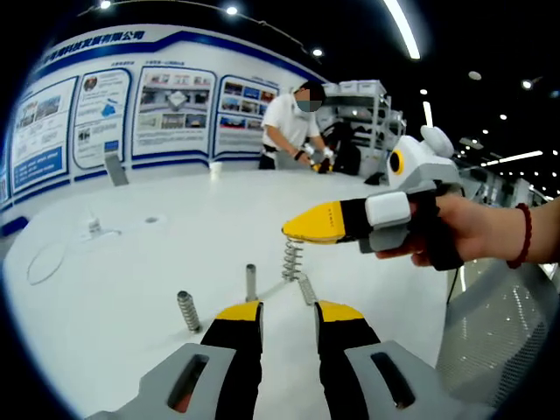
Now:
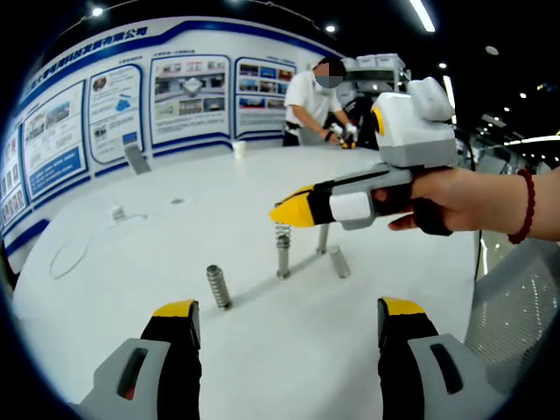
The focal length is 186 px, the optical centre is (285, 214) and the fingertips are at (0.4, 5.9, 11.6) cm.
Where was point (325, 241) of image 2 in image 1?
[292, 270]
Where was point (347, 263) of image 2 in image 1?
[314, 291]
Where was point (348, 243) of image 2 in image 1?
[314, 272]
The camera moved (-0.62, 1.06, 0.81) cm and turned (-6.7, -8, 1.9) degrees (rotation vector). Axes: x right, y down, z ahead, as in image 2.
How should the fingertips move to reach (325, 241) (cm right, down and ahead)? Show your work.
Same point in image 1: (292, 270)
Lens distortion: small
Corrected for the turn = (292, 270) rotated by (6.7, 8, -1.9) degrees = (319, 247)
Shift in x = 319 - 325 = -6 px, too small to triangulate
Estimated depth ~ 25.8 cm
Right of the camera ~ 5.7 cm
Down from the camera ~ 3.9 cm
Offset = (right, down, depth) - fingertips = (5.7, 3.9, 25.8) - (0.4, 5.9, 11.6) = (5.3, -2.0, 14.2) cm
Would closing now pinch that exact spot? no
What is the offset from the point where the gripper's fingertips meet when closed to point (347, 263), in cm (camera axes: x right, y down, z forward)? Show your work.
Same point in image 1: (314, 291)
Lens distortion: small
Corrected for the turn = (314, 291) rotated by (6.7, 8, -1.9) degrees = (342, 267)
Shift in x = 342 - 347 = -5 px, too small to triangulate
Estimated depth ~ 24.6 cm
Right of the camera ~ 8.9 cm
Down from the camera ~ 6.9 cm
Offset = (right, down, depth) - fingertips = (8.9, 6.9, 24.6) - (0.4, 5.9, 11.6) = (8.5, 1.0, 13.0) cm
Would closing now pinch that exact spot? no
